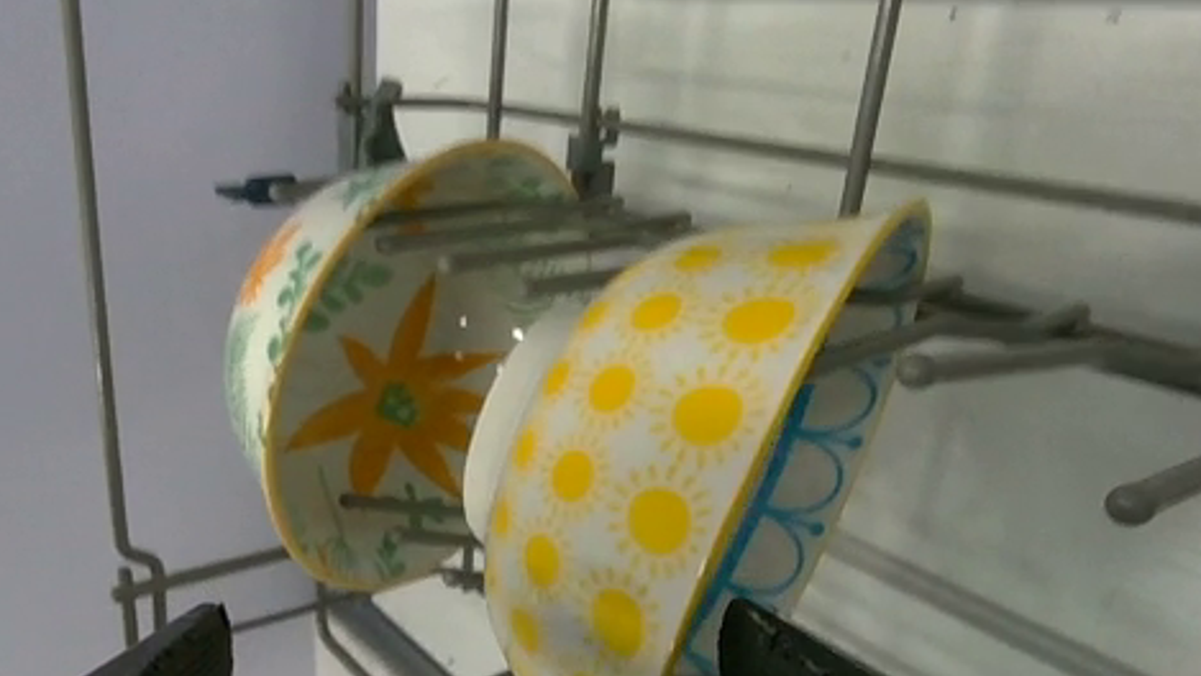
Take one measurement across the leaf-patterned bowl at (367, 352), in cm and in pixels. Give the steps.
True span: about 9.8 cm
Edge pixels: (296, 560), (447, 149)
Apparent span = sqrt((447 - 296)^2 + (560 - 149)^2) = 438 px
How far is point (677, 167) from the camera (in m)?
0.295
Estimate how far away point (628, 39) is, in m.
0.299
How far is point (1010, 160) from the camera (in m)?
0.213
